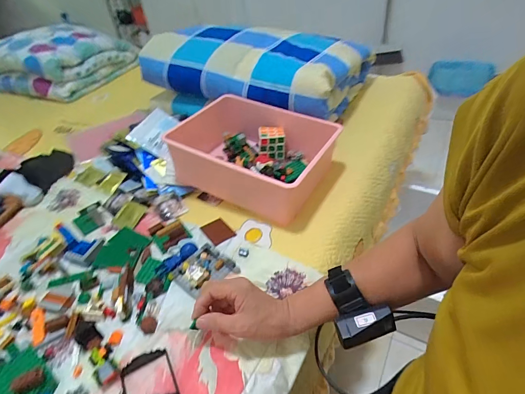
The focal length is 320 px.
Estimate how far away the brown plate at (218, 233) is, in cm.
61.0
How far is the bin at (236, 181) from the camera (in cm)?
68.9
